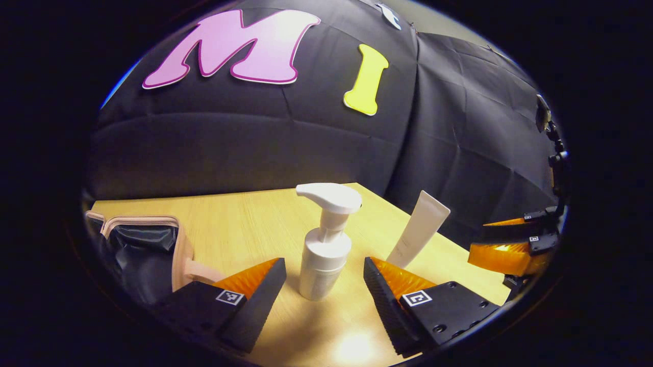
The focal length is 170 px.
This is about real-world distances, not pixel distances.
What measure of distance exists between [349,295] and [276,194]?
13.58 inches

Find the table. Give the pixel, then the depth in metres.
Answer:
[245,224], 0.312 metres

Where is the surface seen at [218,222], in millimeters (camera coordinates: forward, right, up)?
(291, -237, -87)

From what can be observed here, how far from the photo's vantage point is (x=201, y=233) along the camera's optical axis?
246mm

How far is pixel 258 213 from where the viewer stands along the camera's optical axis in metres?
0.354

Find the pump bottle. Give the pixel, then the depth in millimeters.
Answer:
[325,250], 123 millimeters

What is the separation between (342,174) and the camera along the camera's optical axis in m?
0.557

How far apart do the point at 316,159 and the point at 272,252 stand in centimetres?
31.2

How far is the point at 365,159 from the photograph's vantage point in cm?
57.7

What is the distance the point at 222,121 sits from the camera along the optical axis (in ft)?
0.864

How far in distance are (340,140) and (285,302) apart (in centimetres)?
46.6

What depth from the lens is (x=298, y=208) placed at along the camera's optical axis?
40.8 centimetres

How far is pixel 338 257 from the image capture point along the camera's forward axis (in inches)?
4.84

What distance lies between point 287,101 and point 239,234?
344mm

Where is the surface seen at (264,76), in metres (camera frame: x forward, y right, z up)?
(0.249, -0.132, 0.267)

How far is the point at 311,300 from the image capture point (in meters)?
0.179

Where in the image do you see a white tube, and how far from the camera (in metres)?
(419,229), 0.178 metres

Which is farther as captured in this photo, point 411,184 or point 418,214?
point 411,184

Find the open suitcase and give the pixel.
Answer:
(148, 250)

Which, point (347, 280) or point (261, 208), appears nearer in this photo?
point (347, 280)
